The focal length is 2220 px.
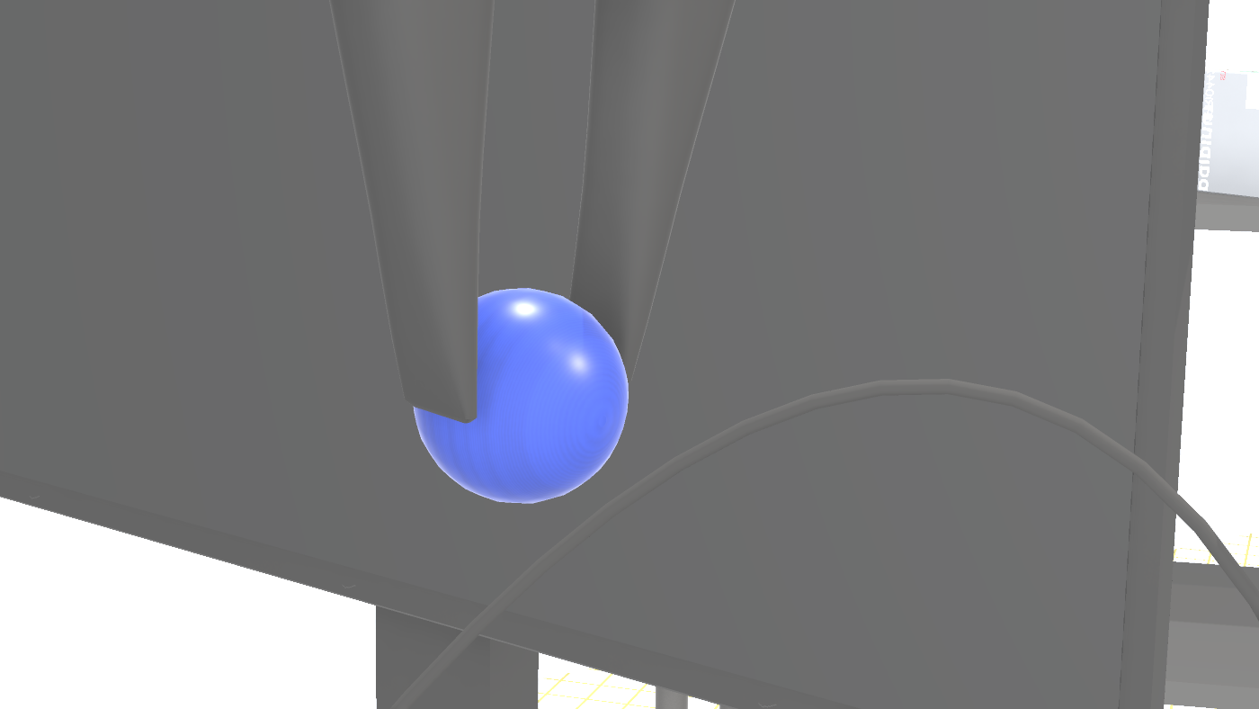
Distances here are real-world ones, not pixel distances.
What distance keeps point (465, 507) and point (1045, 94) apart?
255mm

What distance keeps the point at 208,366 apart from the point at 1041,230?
34.7 centimetres

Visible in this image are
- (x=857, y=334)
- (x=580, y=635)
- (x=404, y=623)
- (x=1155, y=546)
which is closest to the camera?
(x=1155, y=546)

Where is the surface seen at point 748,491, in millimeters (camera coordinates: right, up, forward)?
(35, -41, 660)

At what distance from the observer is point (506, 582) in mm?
729

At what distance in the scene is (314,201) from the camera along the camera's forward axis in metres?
0.761

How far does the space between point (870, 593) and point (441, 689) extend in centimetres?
19.5

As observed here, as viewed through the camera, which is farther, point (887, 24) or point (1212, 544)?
point (887, 24)

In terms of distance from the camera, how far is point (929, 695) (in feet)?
2.066

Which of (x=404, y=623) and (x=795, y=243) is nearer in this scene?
(x=795, y=243)

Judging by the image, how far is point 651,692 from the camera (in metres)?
2.956

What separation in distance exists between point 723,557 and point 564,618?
0.071 metres

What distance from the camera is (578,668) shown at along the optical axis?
3035 millimetres

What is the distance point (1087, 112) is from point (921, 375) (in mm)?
89

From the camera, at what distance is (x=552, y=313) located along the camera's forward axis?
15.73 inches

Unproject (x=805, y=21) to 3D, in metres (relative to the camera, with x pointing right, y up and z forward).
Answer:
(0.049, 0.094, 0.623)

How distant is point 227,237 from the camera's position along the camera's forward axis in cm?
79.2

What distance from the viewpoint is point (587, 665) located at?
28.04 inches

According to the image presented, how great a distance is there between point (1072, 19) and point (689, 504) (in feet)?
0.634

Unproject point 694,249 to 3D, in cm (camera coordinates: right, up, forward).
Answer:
(1.9, 3.1, 66.0)

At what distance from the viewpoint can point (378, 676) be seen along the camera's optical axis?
2.592 feet

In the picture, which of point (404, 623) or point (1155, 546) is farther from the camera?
point (404, 623)

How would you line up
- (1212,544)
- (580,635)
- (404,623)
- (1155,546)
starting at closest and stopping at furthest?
(1212,544), (1155,546), (580,635), (404,623)
